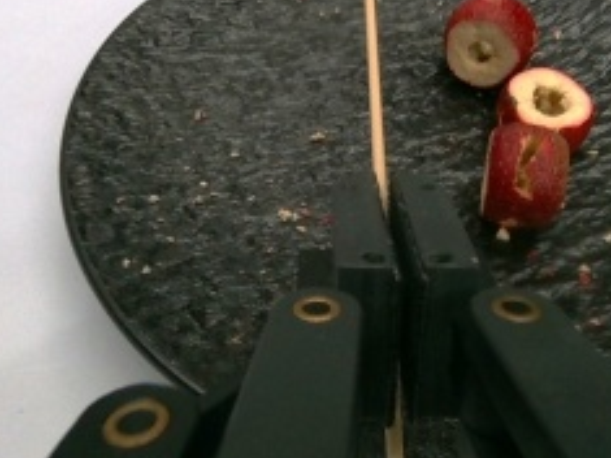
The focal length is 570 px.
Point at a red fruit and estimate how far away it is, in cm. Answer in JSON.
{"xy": [492, 37], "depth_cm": 18.7}
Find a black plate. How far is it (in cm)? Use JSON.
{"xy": [227, 74], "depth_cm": 19.5}
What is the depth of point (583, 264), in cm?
15.9
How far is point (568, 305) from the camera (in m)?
0.15
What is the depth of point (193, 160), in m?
0.17
